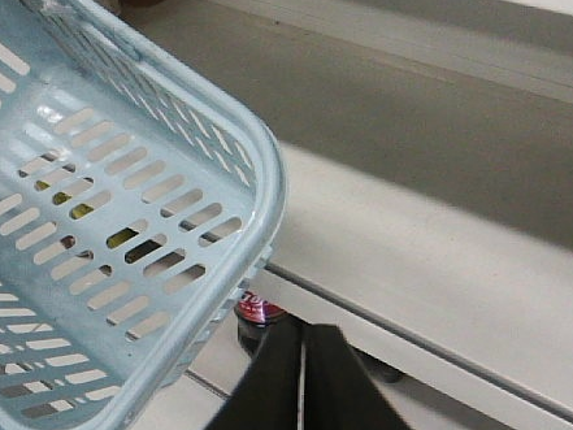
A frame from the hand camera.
I need to know if the spot at pixel (48, 422) is closer than 20 cm to the camera.
a: No b: Yes
a: No
From this vantage point, how far off is the spot at pixel (248, 231)?
a: 12.8 cm b: 29.6 cm c: 19.5 cm
b: 29.6 cm
How far away from the viewer does the spot at pixel (16, 134) sit?
a: 197.1 cm b: 51.7 cm c: 100.9 cm
b: 51.7 cm
Could you estimate how much farther the spot at pixel (571, 63) is from the camera than the spot at pixel (507, 260)?
a: 28.1 cm b: 7.7 cm c: 18.3 cm d: 11.9 cm
d: 11.9 cm
